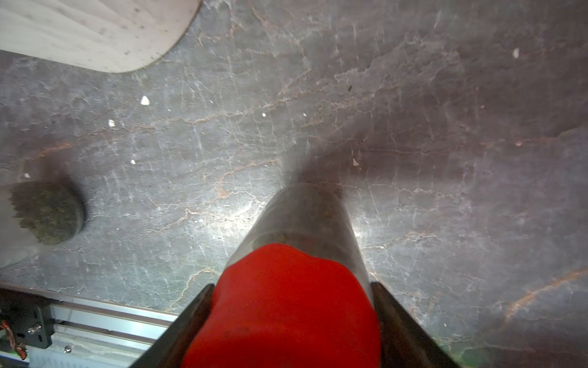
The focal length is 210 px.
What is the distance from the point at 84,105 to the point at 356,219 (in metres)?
0.31

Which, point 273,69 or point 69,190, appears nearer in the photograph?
point 273,69

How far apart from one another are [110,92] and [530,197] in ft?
1.33

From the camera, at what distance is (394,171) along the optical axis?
18.6 cm

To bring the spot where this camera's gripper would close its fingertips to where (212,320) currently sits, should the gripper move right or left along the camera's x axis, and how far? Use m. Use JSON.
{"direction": "left", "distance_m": 0.024}

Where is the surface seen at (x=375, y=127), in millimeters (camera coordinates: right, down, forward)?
(75, -43, 182)

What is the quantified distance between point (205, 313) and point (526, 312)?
0.919 ft

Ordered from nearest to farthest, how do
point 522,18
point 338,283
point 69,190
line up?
point 338,283 < point 522,18 < point 69,190

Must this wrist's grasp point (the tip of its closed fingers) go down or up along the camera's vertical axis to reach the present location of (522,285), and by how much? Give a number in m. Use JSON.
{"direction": "down", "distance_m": 0.038}

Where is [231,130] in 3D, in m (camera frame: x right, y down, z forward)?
(-0.058, -0.045, 0.203)

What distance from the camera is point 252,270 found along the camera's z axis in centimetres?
7.2

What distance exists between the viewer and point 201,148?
0.693 feet

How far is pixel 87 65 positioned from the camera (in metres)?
0.18

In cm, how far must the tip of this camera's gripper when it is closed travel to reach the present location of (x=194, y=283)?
19.6

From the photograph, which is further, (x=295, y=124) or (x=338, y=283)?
(x=295, y=124)

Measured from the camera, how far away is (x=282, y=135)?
196 millimetres

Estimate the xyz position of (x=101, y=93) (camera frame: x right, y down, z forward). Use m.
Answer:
(-0.200, -0.086, 0.218)

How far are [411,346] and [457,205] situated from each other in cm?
16.3

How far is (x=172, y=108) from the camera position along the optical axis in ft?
0.68

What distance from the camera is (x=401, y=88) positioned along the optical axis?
0.17 meters

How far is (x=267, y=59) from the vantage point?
18.6 cm

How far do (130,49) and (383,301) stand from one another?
0.24 m

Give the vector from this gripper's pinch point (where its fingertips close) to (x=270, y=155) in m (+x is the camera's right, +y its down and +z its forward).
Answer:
(-0.020, -0.073, 0.106)

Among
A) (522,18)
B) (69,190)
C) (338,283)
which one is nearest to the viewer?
(338,283)

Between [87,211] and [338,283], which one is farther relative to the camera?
[87,211]

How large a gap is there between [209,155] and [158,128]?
6.1 cm

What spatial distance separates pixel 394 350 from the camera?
0.252ft
